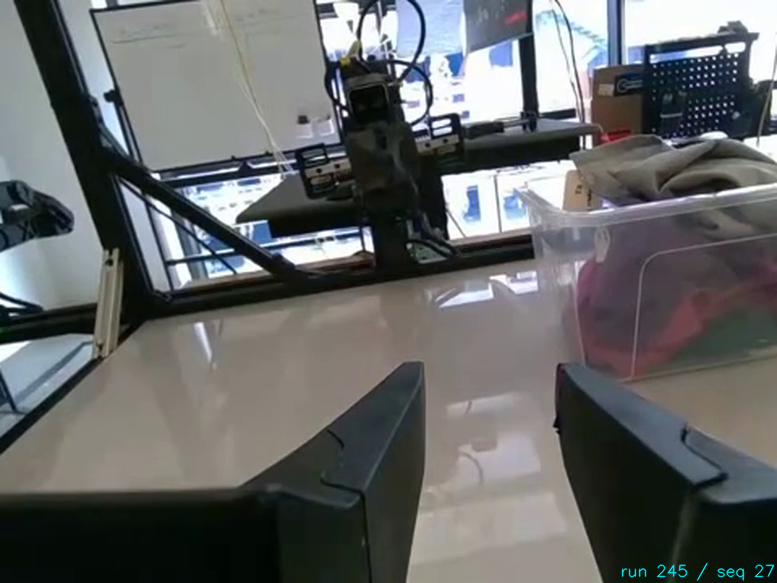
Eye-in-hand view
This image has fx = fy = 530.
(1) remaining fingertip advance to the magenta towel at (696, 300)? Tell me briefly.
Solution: 289 mm in the pointing direction.
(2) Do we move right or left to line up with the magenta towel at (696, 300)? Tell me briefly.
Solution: right
